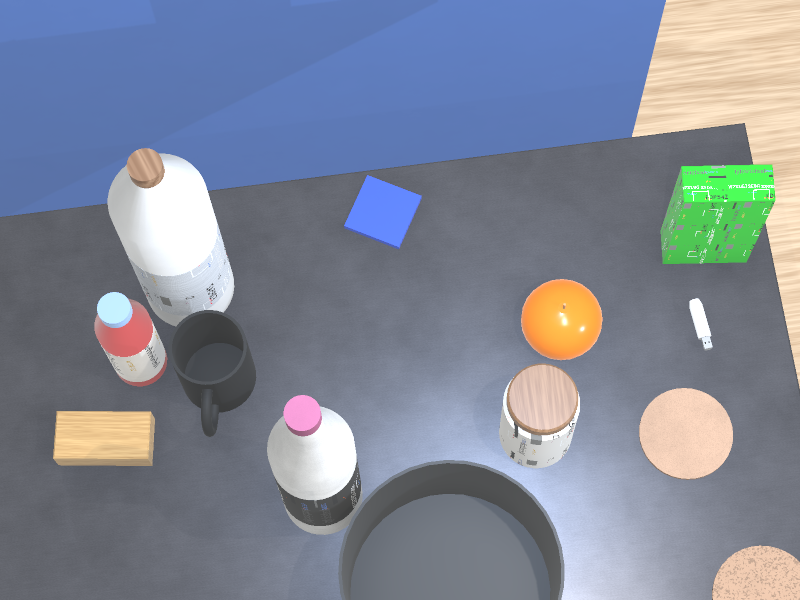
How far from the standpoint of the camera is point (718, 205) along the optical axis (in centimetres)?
170.4

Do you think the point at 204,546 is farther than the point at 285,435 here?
Yes

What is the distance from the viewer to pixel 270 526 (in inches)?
69.86

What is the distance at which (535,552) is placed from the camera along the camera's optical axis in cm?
175.8

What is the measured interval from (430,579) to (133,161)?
0.494 metres

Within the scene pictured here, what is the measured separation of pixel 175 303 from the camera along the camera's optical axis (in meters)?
1.767

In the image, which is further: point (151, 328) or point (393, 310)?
point (393, 310)

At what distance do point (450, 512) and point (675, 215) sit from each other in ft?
1.158

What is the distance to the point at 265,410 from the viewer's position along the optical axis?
1811 millimetres

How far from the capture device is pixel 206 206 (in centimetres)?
163.0

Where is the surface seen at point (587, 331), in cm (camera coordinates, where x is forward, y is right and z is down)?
(176.8, 17.8, 3.0)

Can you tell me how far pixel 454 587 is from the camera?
5.737ft

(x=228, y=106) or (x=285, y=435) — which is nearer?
(x=285, y=435)

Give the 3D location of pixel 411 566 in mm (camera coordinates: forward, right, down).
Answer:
(1756, 11, 251)

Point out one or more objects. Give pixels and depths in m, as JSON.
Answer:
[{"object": "plug", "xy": [700, 323], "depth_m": 1.819}]

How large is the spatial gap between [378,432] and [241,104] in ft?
2.459

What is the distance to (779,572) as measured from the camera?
1748 mm

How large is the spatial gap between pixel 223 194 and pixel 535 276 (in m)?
0.326
